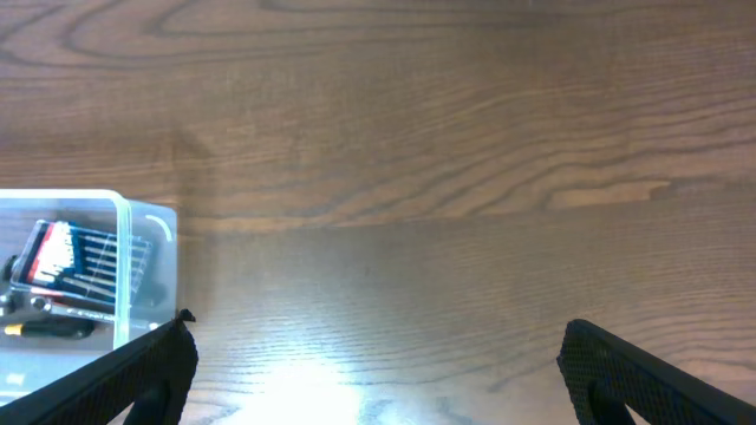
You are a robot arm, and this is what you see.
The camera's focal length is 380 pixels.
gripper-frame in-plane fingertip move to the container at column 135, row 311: 22.5 cm left and 16.1 cm down.
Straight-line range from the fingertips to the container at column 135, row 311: 34.7 cm.
